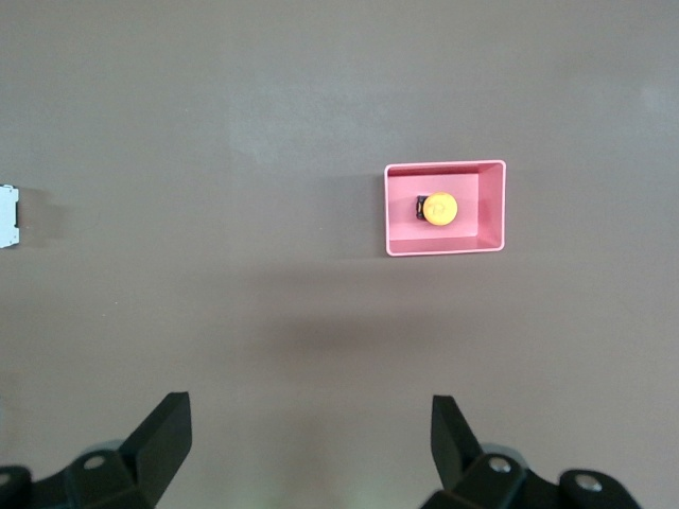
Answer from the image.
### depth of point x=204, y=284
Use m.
0.568 m

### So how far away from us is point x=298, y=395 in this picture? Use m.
0.599 m

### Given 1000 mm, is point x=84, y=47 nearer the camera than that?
yes

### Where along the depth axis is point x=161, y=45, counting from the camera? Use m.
0.516 m

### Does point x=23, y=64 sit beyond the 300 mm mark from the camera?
yes

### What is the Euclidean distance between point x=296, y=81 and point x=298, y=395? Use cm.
43.5 cm

